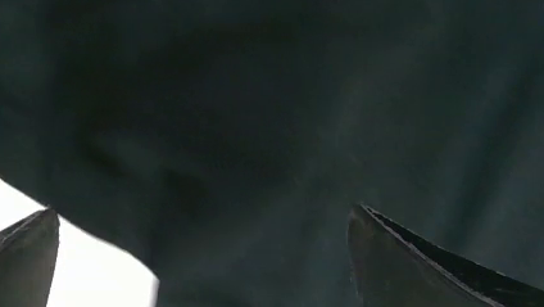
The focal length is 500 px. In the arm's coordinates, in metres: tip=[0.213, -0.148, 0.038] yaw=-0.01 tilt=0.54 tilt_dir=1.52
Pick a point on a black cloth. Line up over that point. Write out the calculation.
Black cloth: at (302, 41)
Spot straight below the gripper: (199, 187)
Error right in the picture: about 0.032 m
Error up in the picture: about 0.049 m
Picture right, in the arm's axes = (cos(yaw), sin(yaw)) = (cos(-0.01), sin(-0.01)) = (1.000, -0.010)
Picture up, in the arm's axes = (-sin(yaw), cos(yaw)) = (0.010, 1.000)
Move = error right * picture right + error up * picture up = 0.032 * (1.000, -0.010) + 0.049 * (0.010, 1.000) = (0.032, 0.049) m
Goal = tip + move = (0.213, -0.148) + (0.032, 0.049) = (0.245, -0.099) m
Distance to move = sqrt(0.032^2 + 0.049^2) = 0.059 m
Lined up before the move (within 0.02 m)? 0.059 >= 0.02, so no
